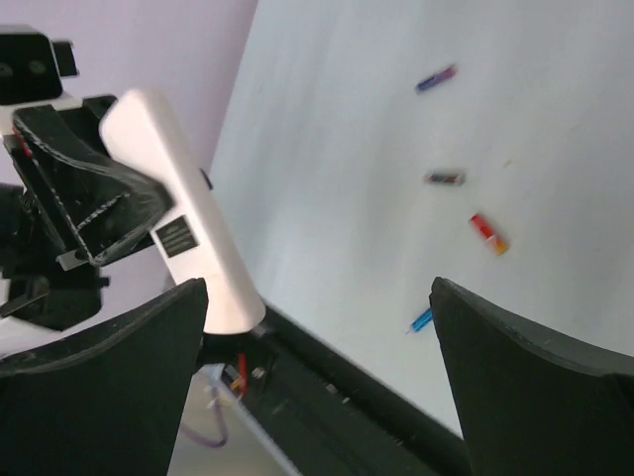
Input: I'd like the distance from the camera to the spot at pixel (286, 38). No need to be exact.
Output: 654 millimetres
Input: I'd like the distance from the camera to the spot at pixel (285, 287). No need to be exact.
Output: 551 millimetres
Input: I'd like the distance from the camera to the spot at pixel (537, 56). No need to be exact.
Output: 344 millimetres
Input: I'd like the distance from the camera to the spot at pixel (48, 80). No need to be exact.
Output: 255 millimetres
Input: I'd like the distance from the camera to the spot at pixel (403, 321). No need to be exact.
Output: 404 millimetres
Input: I'd like the distance from the camera to the spot at pixel (11, 264). No need to be exact.
Output: 285 millimetres
Input: What's the distance to the spot at pixel (453, 83) from the camera position? No need to be exact.
Output: 403 millimetres
